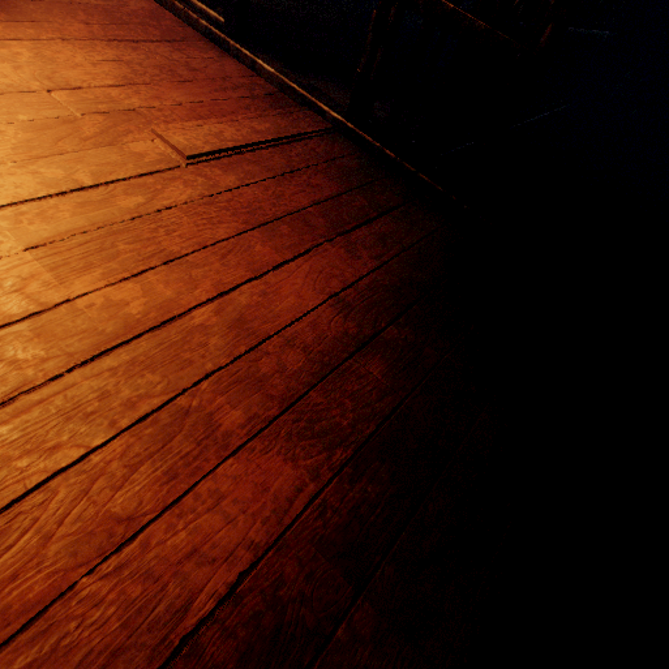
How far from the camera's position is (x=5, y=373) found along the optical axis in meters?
1.18

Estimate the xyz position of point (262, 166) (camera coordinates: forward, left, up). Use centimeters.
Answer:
(217, 37, 87)

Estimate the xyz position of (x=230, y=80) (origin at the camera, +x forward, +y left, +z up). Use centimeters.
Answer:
(270, 67, 164)

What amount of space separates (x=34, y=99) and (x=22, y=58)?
41 centimetres

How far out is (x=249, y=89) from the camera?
2703mm

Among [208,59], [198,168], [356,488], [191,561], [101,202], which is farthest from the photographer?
[208,59]

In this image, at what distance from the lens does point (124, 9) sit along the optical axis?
291 cm

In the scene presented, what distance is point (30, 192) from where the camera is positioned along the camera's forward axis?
5.30ft

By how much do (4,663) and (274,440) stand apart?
67cm

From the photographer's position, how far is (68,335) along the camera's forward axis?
130cm

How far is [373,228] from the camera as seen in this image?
210 cm

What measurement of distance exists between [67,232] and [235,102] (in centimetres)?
148

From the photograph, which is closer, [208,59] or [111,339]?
[111,339]

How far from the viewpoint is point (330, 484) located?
1.22m

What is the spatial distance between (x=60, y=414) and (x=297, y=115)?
2.22 meters

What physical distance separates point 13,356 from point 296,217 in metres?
1.21

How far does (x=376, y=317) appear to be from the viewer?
67.1 inches

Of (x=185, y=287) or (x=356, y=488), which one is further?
(x=185, y=287)

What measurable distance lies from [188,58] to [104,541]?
113 inches

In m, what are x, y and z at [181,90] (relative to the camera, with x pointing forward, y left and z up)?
(2.43, 0.87, 1.40)

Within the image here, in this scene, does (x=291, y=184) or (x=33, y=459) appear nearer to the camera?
(x=33, y=459)

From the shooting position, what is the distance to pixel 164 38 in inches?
111

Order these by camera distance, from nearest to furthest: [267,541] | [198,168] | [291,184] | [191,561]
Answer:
1. [191,561]
2. [267,541]
3. [198,168]
4. [291,184]
